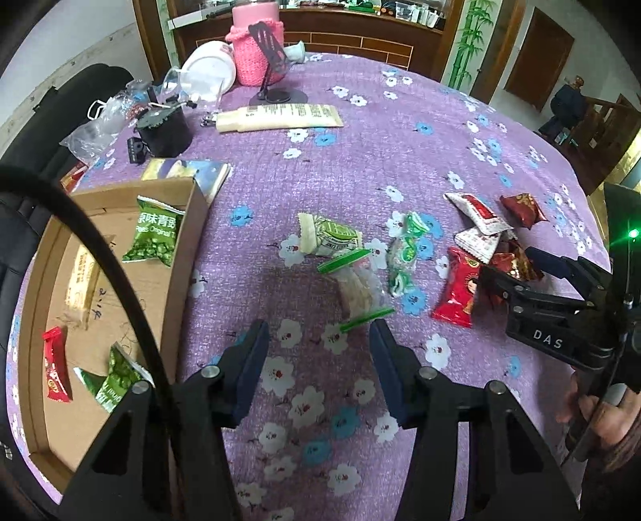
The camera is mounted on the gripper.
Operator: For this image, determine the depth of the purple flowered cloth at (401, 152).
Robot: 9.2in.
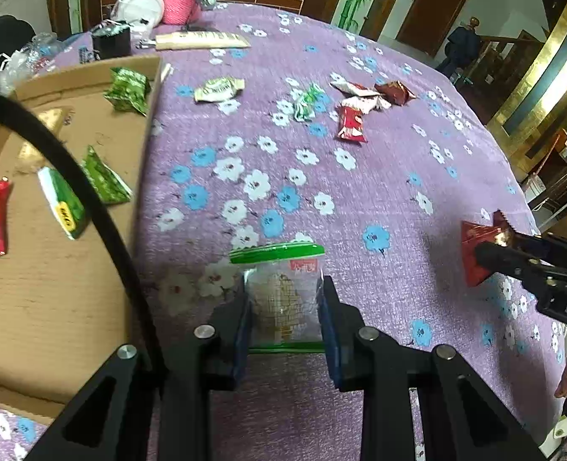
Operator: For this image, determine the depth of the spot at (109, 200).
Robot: 5.5in.
